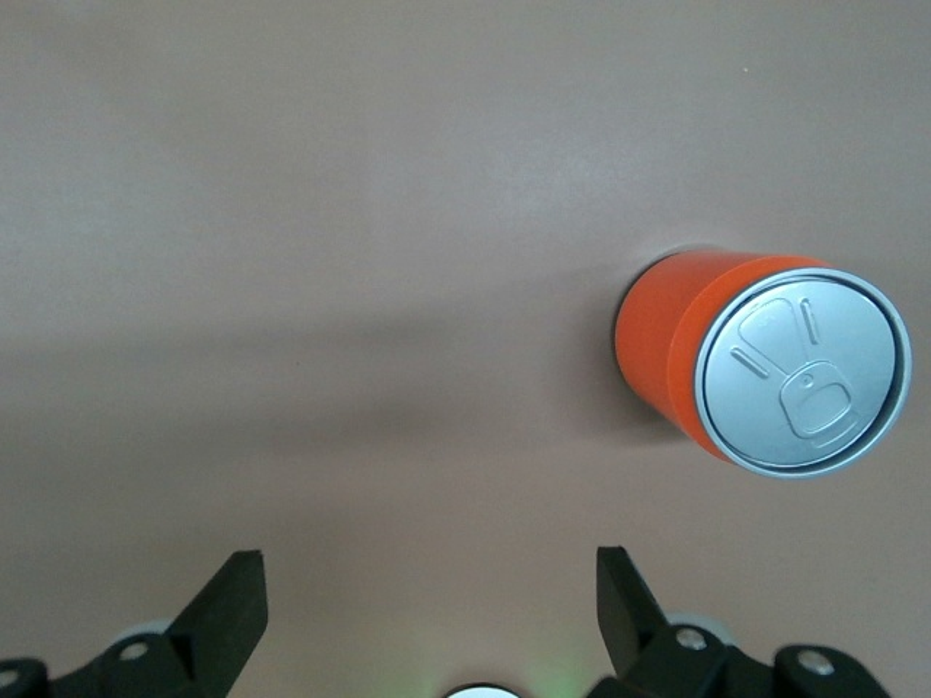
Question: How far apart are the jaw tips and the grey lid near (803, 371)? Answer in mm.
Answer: roughly 376 mm

